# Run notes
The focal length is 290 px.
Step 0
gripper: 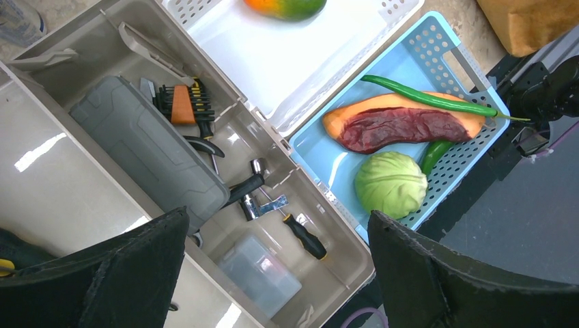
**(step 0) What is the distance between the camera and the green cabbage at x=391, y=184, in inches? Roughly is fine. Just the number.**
16

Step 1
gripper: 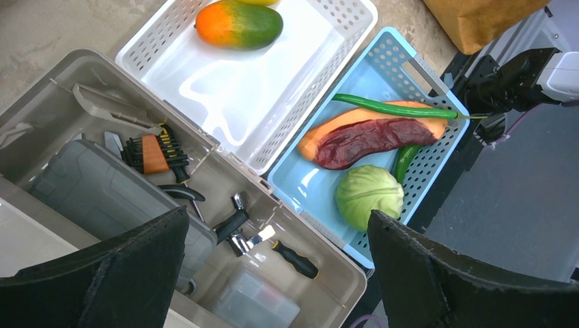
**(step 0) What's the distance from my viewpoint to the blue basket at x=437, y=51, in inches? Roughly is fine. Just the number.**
18

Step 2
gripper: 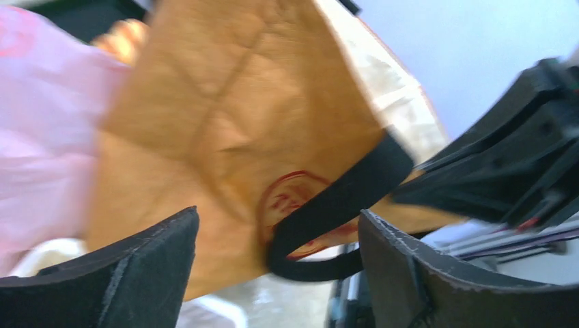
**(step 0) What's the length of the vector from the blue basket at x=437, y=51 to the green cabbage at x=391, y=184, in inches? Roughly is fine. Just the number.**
9

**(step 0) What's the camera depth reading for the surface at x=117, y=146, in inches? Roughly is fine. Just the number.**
13

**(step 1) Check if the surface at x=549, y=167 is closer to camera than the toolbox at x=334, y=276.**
No.

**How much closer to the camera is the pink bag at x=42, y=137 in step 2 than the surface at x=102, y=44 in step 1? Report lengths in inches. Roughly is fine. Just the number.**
6

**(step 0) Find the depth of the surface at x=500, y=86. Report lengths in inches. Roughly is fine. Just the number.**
21

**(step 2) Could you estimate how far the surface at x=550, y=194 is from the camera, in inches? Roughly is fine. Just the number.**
7

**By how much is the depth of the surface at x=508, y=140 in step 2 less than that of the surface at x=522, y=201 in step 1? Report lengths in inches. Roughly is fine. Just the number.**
17

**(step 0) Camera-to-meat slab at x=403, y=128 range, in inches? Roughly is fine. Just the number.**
18

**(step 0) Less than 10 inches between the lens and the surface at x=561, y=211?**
No.

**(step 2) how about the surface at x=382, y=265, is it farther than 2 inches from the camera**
Yes.

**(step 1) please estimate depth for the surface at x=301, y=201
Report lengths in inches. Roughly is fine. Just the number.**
18

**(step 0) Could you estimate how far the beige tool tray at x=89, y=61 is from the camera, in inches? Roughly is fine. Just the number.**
13

